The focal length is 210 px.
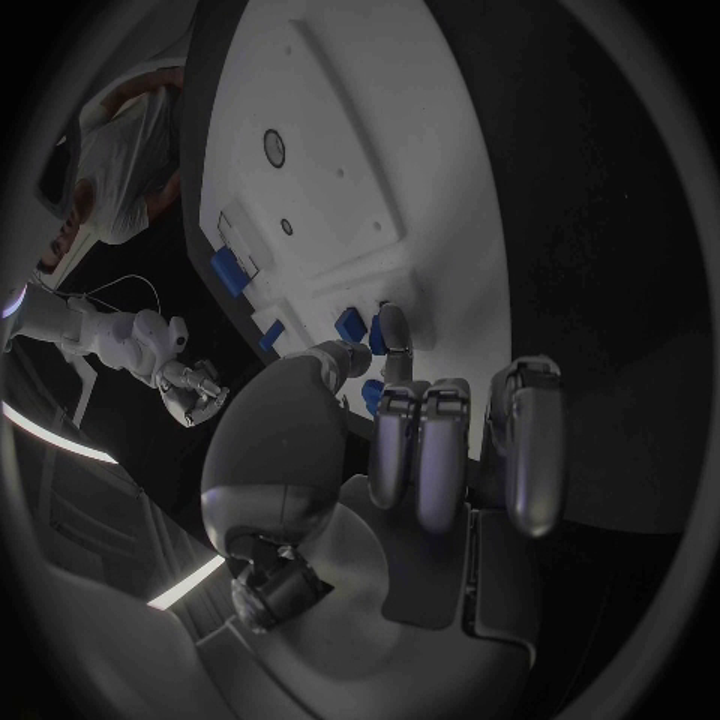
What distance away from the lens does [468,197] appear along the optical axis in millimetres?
72

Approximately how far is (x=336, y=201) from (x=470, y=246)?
7.5 centimetres

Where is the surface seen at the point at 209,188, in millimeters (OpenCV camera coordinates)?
(-195, -175, 177)

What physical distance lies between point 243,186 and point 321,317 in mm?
131

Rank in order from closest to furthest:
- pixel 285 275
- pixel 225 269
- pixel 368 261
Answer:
pixel 368 261
pixel 285 275
pixel 225 269

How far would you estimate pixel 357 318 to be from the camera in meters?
0.16

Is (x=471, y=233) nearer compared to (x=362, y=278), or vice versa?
(x=471, y=233)

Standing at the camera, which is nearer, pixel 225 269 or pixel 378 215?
pixel 378 215

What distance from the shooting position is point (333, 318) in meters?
0.19

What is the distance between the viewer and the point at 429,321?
0.13 meters

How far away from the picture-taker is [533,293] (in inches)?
3.12

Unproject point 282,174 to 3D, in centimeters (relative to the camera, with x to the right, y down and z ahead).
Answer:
(-5.4, -10.0, 10.8)

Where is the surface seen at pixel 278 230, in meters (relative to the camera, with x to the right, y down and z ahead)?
(-0.071, -0.088, 0.148)

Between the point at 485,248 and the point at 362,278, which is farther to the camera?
the point at 362,278

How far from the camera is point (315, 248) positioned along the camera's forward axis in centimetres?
13.8

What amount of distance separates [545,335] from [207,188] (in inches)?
13.99

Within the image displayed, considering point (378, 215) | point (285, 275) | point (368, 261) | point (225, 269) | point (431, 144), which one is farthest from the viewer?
point (225, 269)

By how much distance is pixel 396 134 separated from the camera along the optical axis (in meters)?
0.07

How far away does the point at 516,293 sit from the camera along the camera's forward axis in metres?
0.09

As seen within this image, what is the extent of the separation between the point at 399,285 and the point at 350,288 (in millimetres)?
42

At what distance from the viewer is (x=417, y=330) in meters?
0.13

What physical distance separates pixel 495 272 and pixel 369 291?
80 mm

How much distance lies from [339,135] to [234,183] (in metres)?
0.15
